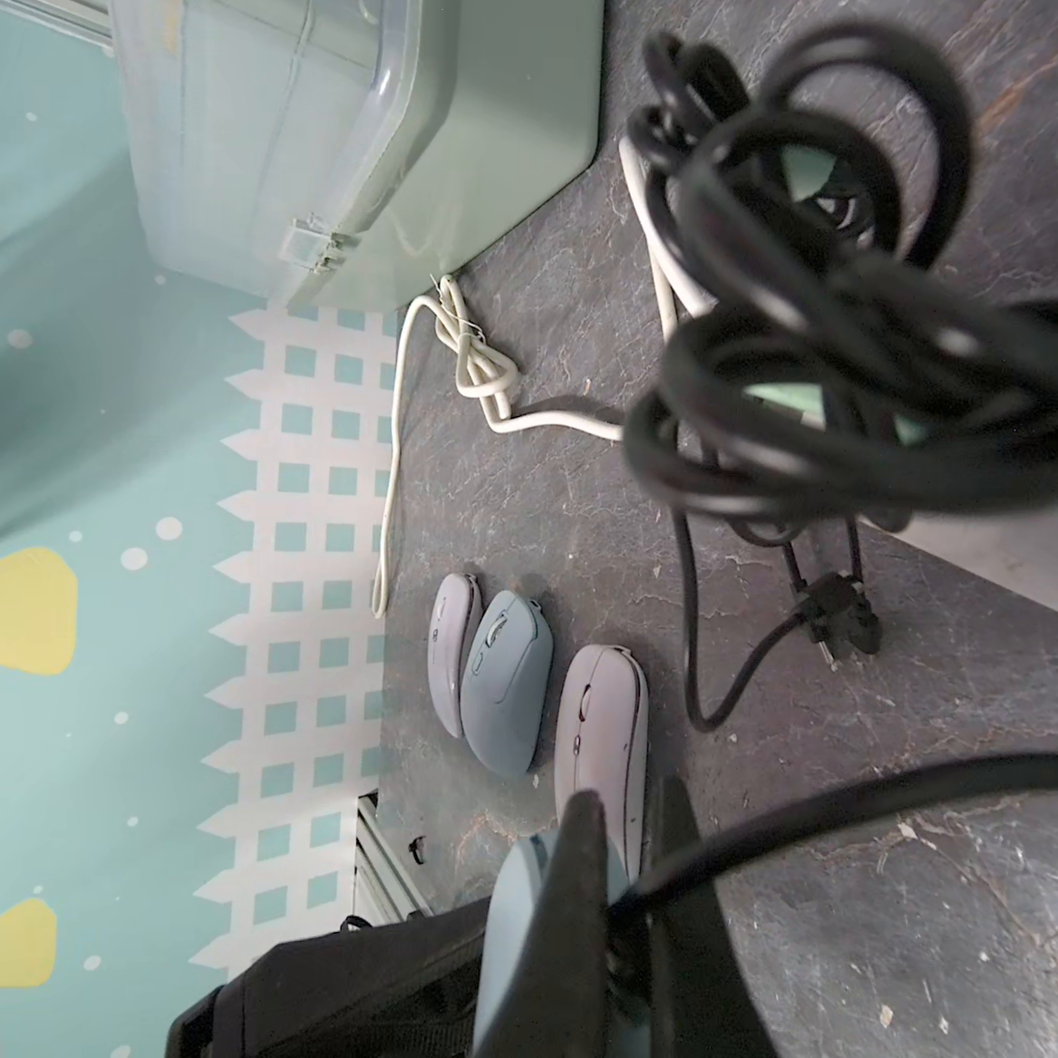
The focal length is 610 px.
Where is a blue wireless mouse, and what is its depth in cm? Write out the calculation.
Pixel: (509, 659)
Endpoints: (490, 767), (519, 595)
Apparent size = sqrt((519 - 490)^2 + (767 - 595)^2) = 174 px
Physical size: about 9.8 cm
Depth = focal length * physical size / apparent size = 610 * 9.8 / 174 = 34.4 cm
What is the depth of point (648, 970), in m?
0.072
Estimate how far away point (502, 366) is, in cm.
42.5
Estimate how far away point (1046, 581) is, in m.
0.135
